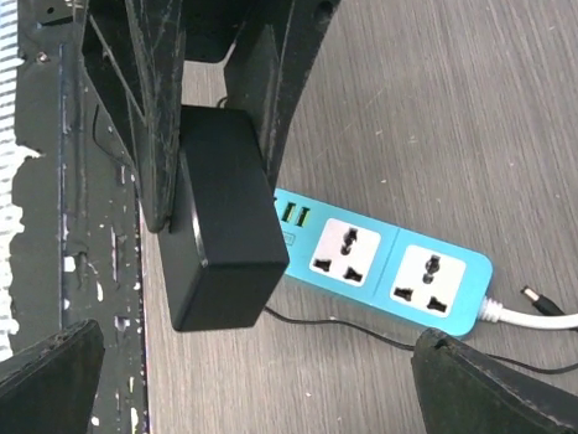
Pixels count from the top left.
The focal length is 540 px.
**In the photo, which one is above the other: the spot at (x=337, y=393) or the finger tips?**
the finger tips

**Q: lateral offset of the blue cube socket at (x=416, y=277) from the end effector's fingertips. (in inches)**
right: 3.4 inches

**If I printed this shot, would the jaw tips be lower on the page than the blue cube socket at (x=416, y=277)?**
yes

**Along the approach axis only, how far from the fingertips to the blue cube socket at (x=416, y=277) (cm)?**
about 10.9 centimeters

